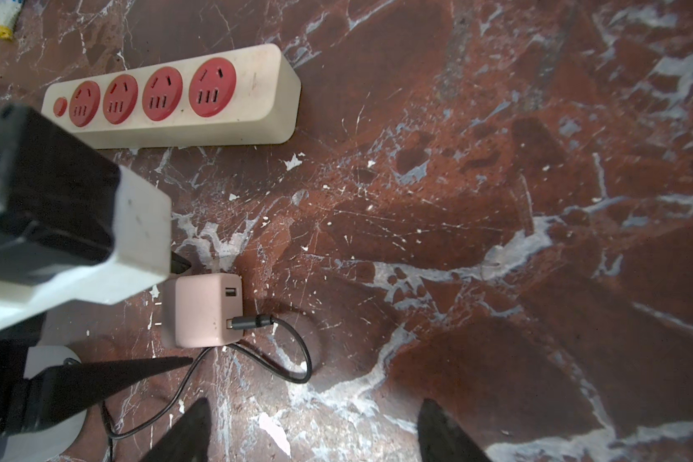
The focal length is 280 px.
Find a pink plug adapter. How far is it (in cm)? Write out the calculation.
Pixel: (203, 301)
Edges: (163, 311), (242, 309)
Size in pixels = √((242 - 163)² + (311 - 309)²) = 79 px
Physical size ≈ 4.9 cm
Distance = focal length · physical size / size in pixels = 280 · 4.9 / 79 = 17.4 cm
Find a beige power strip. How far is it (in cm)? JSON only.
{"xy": [181, 92], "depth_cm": 19.2}
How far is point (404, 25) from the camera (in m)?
0.169
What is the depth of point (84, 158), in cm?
7.2
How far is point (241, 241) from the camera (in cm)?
19.4
